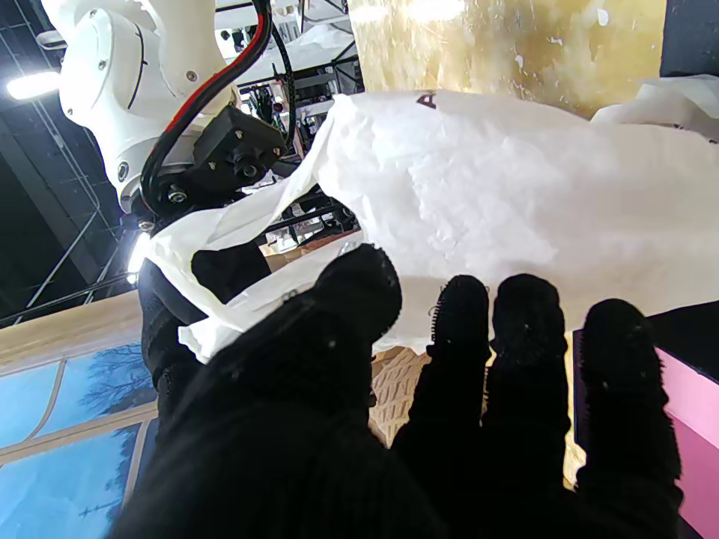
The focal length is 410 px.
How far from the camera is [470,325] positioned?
0.395 feet

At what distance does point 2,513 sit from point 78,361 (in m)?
0.39

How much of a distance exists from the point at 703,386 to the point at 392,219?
24.8cm

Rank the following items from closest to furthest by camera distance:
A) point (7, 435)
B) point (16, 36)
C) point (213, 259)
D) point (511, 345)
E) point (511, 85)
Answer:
point (511, 345) < point (213, 259) < point (511, 85) < point (7, 435) < point (16, 36)

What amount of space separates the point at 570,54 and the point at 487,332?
253mm

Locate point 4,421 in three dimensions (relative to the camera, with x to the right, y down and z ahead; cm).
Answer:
(-64.0, 27.6, 79.8)

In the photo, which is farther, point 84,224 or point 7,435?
point 84,224

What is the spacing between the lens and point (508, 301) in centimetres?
11.5

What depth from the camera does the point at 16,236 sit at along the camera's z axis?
4166 mm

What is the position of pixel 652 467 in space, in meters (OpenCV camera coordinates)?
(0.072, 0.048, 0.092)

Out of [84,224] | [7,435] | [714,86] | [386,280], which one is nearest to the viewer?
[386,280]

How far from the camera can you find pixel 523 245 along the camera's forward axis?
0.418 feet

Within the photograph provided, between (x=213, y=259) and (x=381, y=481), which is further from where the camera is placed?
(x=213, y=259)

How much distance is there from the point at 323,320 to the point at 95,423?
845 mm

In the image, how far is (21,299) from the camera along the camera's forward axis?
4.09 metres

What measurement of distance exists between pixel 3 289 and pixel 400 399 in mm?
4605

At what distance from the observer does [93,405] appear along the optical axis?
805 millimetres

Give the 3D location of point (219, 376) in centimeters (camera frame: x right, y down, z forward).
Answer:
(-2.2, 1.7, 6.8)

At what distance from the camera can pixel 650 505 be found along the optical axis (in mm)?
87

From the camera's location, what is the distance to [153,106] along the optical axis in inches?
10.75

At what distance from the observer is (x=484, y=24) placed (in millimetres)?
362

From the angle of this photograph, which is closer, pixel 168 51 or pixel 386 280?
pixel 386 280

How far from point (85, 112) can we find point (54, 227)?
5111 millimetres
